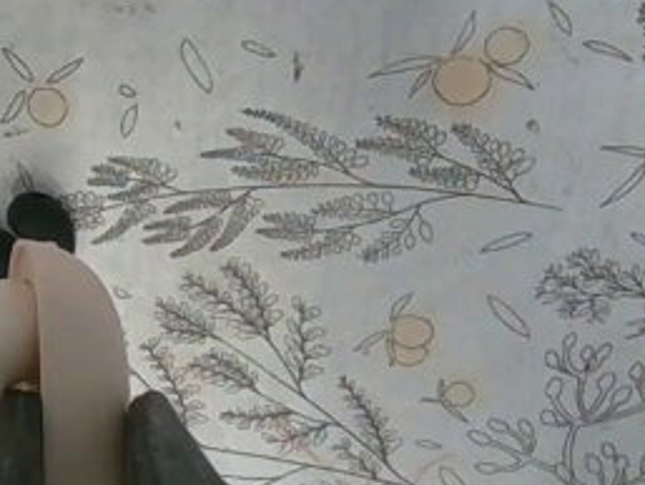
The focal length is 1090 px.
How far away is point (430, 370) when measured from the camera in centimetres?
26.8

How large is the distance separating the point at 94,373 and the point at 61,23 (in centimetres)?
11.7

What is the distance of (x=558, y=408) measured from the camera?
272 millimetres

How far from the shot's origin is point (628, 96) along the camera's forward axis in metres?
0.242

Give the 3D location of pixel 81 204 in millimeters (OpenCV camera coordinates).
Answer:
(-56, -9, 249)

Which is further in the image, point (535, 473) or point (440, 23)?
point (535, 473)

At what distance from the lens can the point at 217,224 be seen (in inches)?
9.91

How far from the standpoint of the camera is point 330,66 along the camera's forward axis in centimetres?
23.7

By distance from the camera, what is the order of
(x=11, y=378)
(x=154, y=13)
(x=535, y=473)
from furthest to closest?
1. (x=535, y=473)
2. (x=154, y=13)
3. (x=11, y=378)

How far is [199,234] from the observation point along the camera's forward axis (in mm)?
253

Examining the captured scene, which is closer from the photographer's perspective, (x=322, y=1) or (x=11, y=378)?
(x=11, y=378)

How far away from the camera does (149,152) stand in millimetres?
245

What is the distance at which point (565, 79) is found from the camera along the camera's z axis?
0.786 ft

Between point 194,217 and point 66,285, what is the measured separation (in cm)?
11.2

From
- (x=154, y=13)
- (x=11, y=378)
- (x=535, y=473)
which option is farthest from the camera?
(x=535, y=473)

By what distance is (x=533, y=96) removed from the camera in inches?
9.49

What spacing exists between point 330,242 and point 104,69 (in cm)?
6.5

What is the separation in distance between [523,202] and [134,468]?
0.151m

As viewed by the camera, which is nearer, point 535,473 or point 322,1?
point 322,1

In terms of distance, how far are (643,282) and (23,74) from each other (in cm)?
14.5

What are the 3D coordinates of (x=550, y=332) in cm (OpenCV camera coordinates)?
(5.0, 2.1, 26.4)

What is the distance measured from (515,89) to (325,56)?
40mm

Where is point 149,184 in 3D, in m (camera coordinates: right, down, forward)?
(-0.040, -0.013, 0.248)
